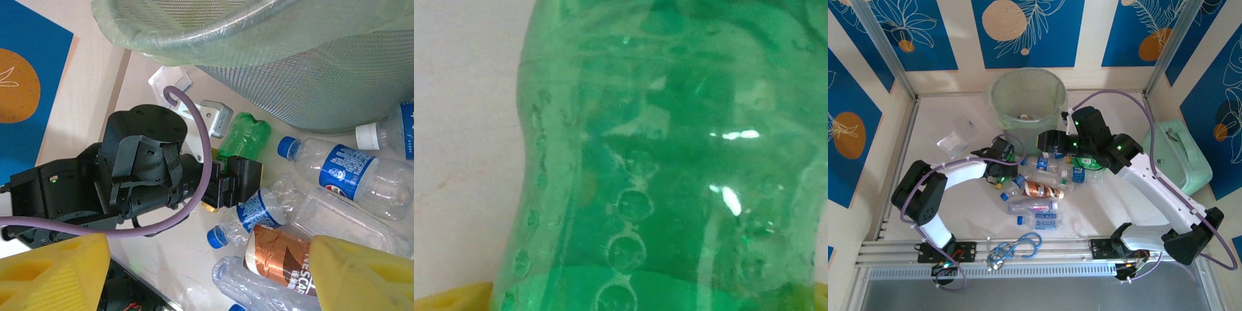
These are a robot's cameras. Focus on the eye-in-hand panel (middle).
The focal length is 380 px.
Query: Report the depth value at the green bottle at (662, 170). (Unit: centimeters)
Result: The distance between the lens and the green bottle at (662, 170) is 6.5 centimeters.
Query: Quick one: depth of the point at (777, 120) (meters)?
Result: The point at (777, 120) has a depth from the camera of 0.067 meters.
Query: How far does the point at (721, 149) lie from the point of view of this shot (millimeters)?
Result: From the lens, the point at (721, 149) is about 65 millimeters away.
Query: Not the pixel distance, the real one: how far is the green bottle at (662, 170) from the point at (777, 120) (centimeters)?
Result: A straight line from the green bottle at (662, 170) to the point at (777, 120) would be 2.3 centimeters long.
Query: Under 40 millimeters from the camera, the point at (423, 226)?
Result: No
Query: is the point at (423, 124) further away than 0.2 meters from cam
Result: No
